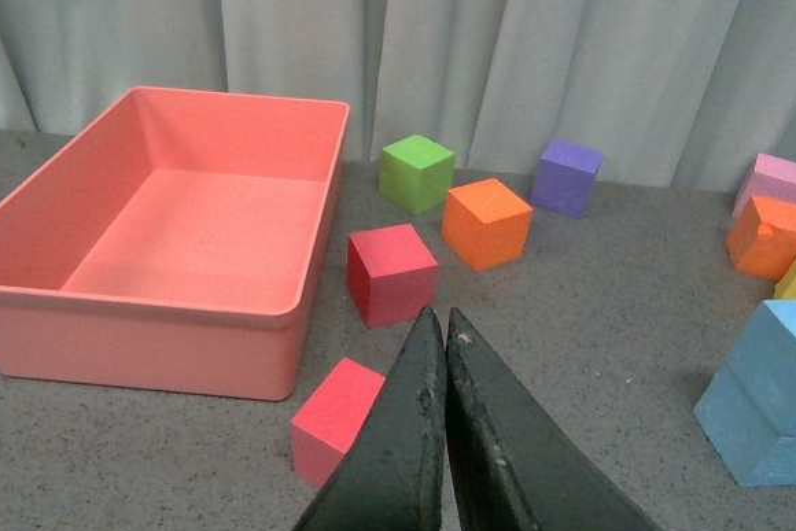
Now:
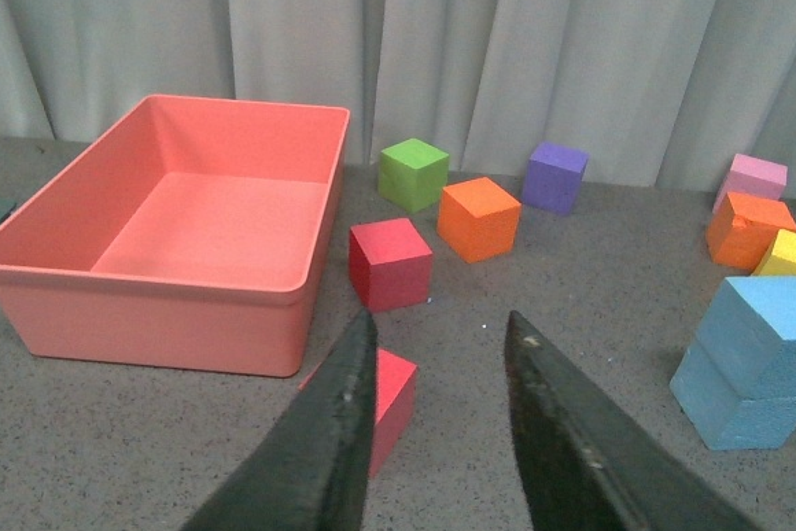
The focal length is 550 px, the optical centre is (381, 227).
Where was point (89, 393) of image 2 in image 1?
[63, 418]
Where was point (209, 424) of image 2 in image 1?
[193, 455]
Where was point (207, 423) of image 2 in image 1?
[192, 454]
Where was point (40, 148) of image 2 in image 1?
[20, 142]
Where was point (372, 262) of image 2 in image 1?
[373, 275]
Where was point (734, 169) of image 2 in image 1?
[758, 170]
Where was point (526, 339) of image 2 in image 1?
on the gripper
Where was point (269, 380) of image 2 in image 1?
[260, 404]
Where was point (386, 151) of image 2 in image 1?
[388, 149]
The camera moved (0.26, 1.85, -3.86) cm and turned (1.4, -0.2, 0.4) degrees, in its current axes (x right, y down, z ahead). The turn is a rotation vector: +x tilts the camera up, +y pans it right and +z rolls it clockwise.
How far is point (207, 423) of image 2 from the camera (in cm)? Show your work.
Match in image 1: (192, 454)
Lens distortion: small
Without the rotation = (192, 454) rotated by (-1.4, 0.2, -0.4) degrees = (194, 471)
Shift in y = 471 - 423 = 48 px
Pixels from centre = 471 - 227 = 244 px
Depth = (focal length * move down - pixels from centre * move ahead) / shift = (550 * 1.85 - 244 * (-3.86)) / 48 = (1017.5 - (-941.84)) / 48 = 1959.34 / 48 = 40.8 cm
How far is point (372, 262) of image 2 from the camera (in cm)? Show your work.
Match in image 1: (373, 275)
Lens distortion: small
Without the rotation = (373, 275) rotated by (-1.4, 0.2, -0.4) degrees = (375, 289)
Shift in y = 289 - 262 = 27 px
Pixels from centre = 289 - 227 = 62 px
Depth = (focal length * move down - pixels from centre * move ahead) / shift = (550 * 1.85 - 62 * (-3.86)) / 27 = (1017.5 - (-239.32)) / 27 = 1256.82 / 27 = 46.5 cm
